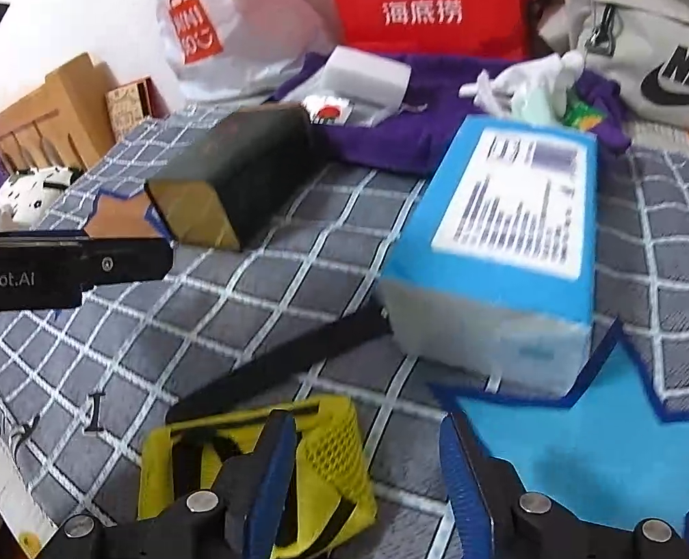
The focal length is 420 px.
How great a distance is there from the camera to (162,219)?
1.013ft

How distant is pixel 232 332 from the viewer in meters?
0.241

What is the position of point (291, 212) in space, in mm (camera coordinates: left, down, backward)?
(40, -51, -316)

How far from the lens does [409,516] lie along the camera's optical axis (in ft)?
0.490

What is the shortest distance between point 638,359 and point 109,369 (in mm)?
309

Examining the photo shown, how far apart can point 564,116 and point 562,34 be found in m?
0.155

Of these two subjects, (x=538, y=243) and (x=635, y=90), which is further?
(x=635, y=90)

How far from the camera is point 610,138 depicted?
0.853 ft

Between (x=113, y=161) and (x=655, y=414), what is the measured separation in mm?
618

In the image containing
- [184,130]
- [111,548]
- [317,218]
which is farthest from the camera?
[184,130]

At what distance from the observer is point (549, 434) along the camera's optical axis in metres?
0.159

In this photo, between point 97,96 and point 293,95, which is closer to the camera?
point 293,95

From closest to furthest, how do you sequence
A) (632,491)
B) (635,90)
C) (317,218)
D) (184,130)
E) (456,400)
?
1. (632,491)
2. (456,400)
3. (317,218)
4. (635,90)
5. (184,130)

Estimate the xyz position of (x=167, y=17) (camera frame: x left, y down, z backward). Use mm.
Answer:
(252, -375, -474)

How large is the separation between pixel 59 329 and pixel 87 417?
0.109m

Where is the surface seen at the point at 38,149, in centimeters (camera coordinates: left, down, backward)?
(104.9, -46.9, -111.8)

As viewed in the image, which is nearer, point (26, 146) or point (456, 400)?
point (456, 400)

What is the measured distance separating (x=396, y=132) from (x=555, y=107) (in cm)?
14.0

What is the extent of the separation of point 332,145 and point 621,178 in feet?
0.781

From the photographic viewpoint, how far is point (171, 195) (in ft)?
0.925

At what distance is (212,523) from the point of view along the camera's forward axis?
0.217ft

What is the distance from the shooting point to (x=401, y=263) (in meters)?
0.175

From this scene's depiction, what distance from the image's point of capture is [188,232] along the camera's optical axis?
1.013 ft
